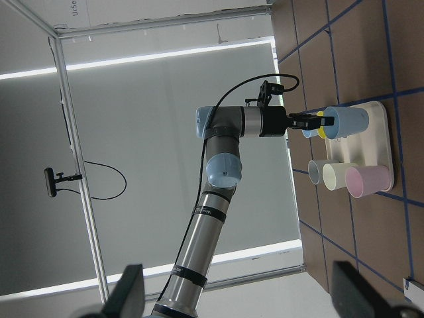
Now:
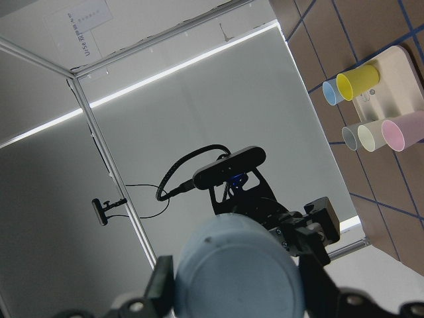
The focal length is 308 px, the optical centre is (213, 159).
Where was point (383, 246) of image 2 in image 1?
[317, 276]
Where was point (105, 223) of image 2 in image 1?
[53, 195]
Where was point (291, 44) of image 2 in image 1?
[281, 67]
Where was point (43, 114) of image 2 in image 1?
[12, 63]
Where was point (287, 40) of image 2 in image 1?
[279, 61]
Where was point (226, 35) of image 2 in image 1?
[220, 37]
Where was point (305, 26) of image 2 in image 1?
[299, 55]
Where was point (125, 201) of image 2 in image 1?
[80, 178]
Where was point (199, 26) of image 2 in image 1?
[198, 23]
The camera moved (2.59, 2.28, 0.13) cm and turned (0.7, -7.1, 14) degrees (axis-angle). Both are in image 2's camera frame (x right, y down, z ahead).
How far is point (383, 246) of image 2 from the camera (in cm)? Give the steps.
Same point in image 1: (317, 276)
Lens distortion: small
Corrected for the turn = (317, 276) rotated by (-0.7, 7.1, -14) degrees = (390, 252)
Parallax in x = 390 − 383 = 7 px, too small to triangulate
Estimated depth ≈ 123.9 cm
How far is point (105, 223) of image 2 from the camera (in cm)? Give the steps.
Same point in image 1: (53, 195)
Lens distortion: small
Corrected for the turn = (53, 195) rotated by (-0.7, 7.1, -14) degrees = (111, 228)
Parallax in x = 111 − 105 = 6 px, too small to triangulate
Estimated depth ≈ 134.3 cm
